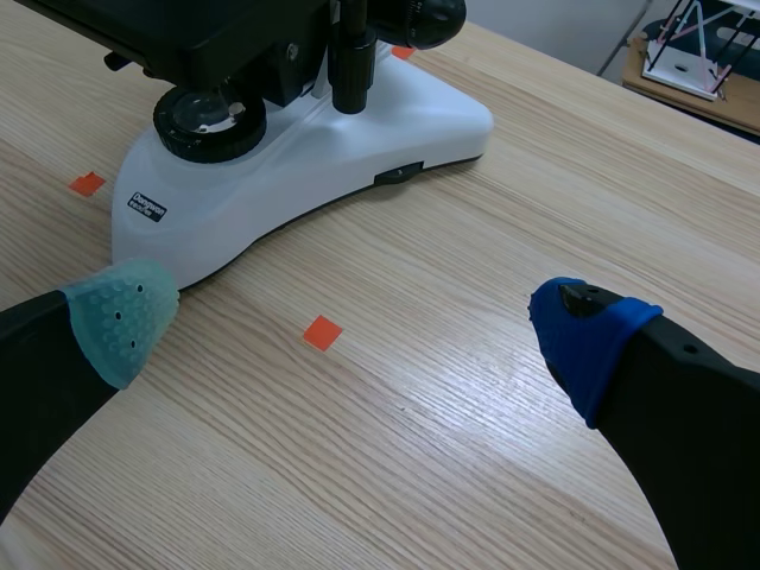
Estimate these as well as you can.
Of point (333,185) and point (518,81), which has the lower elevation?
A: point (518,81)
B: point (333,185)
A
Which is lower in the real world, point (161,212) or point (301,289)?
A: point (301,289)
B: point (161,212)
A
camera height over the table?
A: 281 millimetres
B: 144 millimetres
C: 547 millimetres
A
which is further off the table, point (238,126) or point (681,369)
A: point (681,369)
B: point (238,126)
A
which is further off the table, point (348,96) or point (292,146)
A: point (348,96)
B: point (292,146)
A
